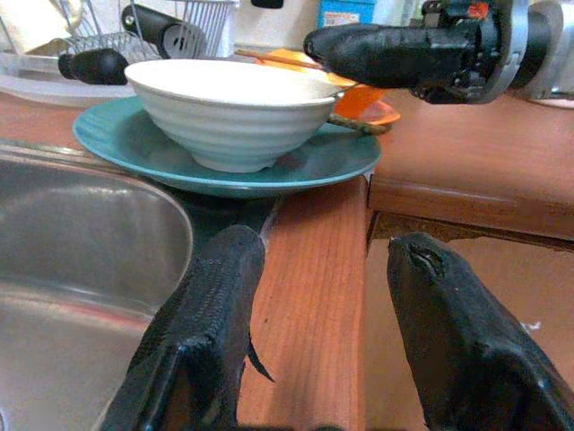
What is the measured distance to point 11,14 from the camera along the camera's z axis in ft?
1.466

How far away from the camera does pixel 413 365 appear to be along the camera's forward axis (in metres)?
0.084

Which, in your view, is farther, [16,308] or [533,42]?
[16,308]

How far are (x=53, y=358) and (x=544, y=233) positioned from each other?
18.04 inches

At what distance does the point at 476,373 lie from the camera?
0.061 meters

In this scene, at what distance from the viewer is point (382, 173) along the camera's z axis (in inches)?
13.16

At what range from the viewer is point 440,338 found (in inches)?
2.74

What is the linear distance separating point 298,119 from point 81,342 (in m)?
0.282

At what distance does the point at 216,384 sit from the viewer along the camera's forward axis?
0.064 meters

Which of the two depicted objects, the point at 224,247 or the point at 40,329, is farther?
the point at 40,329

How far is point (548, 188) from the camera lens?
0.343 m

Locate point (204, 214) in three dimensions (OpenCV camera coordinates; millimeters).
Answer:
(-56, -2, 238)

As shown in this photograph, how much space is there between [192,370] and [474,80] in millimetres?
232

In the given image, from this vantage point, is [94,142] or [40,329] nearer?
[94,142]

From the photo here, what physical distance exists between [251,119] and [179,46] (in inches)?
16.30

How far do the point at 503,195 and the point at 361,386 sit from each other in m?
0.259

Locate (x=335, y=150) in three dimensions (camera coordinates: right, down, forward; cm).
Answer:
(3.8, -5.7, 31.0)

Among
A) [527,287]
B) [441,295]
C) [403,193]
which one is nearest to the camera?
[441,295]

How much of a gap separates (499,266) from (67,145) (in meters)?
0.432

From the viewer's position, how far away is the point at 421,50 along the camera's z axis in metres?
0.199

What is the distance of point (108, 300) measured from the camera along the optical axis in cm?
35.1

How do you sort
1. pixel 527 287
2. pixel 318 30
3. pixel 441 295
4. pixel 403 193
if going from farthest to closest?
pixel 527 287 > pixel 403 193 > pixel 318 30 > pixel 441 295

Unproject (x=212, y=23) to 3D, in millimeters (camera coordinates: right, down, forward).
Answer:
(-133, -327, 608)
